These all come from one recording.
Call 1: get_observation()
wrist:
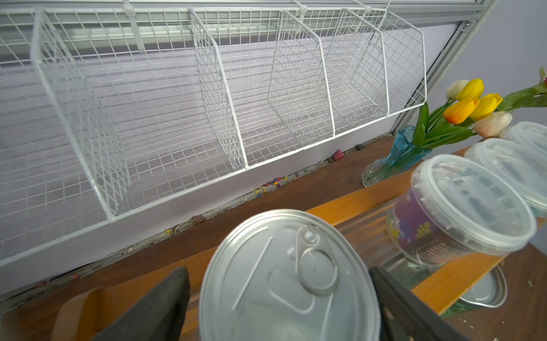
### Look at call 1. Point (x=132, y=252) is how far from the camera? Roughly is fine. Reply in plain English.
Point (x=132, y=252) sits about 16 in away.

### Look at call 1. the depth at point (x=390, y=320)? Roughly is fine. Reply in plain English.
Close to 3 in.

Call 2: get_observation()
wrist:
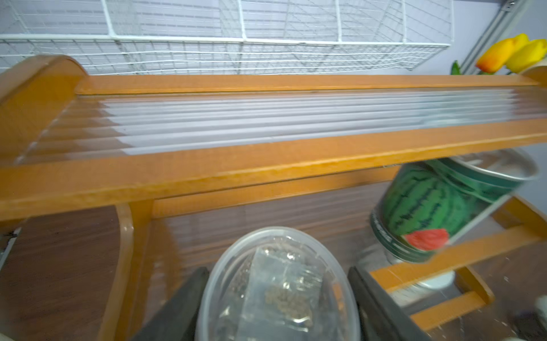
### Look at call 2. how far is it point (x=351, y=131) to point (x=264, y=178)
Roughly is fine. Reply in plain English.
Approximately 3 in.

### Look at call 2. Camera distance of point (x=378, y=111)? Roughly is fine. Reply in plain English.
Approximately 6 in.

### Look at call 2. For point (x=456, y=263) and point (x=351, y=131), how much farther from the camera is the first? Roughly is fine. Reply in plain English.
3 in behind.

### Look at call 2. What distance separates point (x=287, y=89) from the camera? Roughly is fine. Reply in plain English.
Roughly 6 in.

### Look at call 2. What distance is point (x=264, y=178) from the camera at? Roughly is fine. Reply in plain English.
It's 4 in away.

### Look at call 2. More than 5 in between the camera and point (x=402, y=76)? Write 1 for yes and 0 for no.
1

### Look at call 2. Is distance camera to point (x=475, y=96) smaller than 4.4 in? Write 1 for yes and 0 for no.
0

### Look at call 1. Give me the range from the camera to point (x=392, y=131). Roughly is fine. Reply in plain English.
Point (x=392, y=131) sits about 31 in away.

